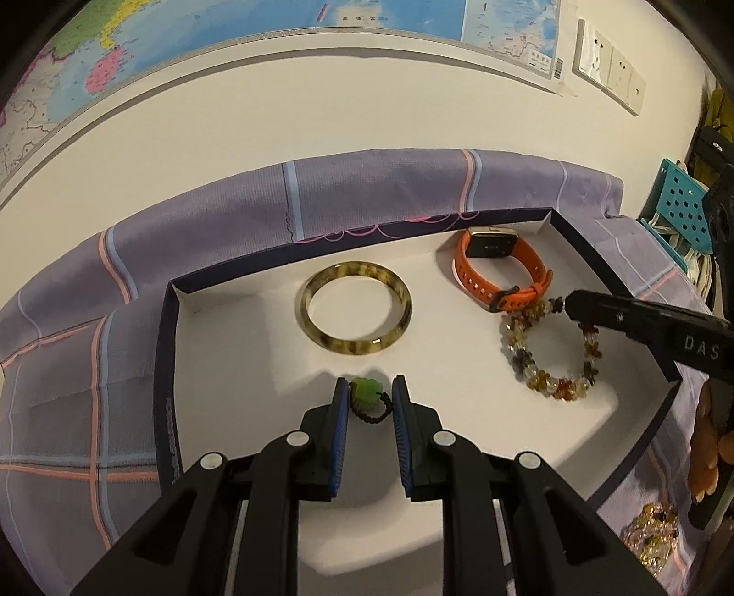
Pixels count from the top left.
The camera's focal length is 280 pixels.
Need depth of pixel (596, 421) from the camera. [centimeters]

12.0

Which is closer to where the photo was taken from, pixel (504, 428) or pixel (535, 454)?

pixel (535, 454)

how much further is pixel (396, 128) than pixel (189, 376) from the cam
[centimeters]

7.6

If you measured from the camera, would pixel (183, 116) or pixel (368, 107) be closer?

pixel (183, 116)

